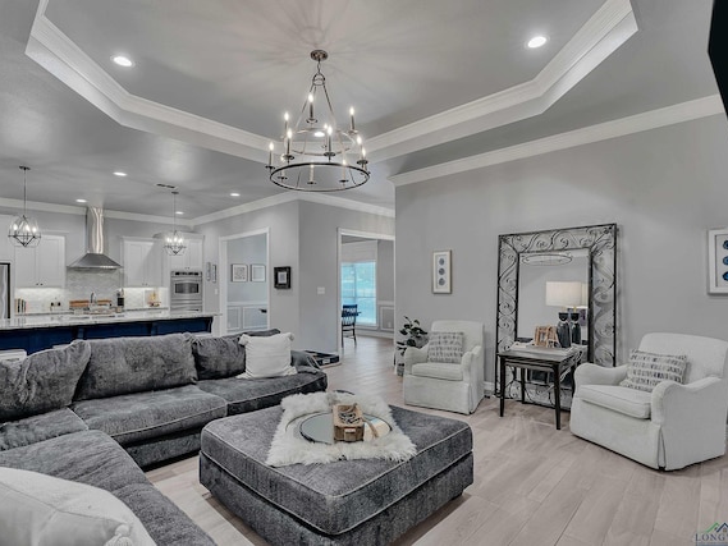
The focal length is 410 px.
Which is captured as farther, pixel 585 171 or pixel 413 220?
pixel 413 220

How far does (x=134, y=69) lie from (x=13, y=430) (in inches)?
106

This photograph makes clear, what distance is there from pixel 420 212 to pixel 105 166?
4119 mm

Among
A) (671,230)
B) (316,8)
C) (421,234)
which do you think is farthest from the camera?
(421,234)

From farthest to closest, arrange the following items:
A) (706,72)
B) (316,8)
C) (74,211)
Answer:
(74,211)
(706,72)
(316,8)

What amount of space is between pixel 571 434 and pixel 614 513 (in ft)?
4.08

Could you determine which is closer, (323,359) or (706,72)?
(706,72)

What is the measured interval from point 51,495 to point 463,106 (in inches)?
163

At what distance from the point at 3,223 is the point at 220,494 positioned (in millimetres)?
6599

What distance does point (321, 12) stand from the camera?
261 cm

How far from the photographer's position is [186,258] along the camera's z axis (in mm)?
8446

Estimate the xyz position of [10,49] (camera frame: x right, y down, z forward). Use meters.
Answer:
(-2.30, -1.46, 2.58)

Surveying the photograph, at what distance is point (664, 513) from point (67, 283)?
8.70 meters

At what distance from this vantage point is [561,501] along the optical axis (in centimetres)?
256

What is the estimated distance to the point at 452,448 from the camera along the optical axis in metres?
2.40

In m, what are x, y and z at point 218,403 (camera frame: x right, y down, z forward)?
(-1.12, 1.00, 3.11)

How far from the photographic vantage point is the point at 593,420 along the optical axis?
3.42 metres

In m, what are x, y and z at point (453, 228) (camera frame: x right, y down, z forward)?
(1.12, -0.56, 5.24)

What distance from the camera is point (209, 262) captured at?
28.1 ft

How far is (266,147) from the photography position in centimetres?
490

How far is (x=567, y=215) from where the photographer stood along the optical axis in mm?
4363

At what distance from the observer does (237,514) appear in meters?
2.18

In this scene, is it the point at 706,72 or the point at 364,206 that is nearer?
the point at 706,72
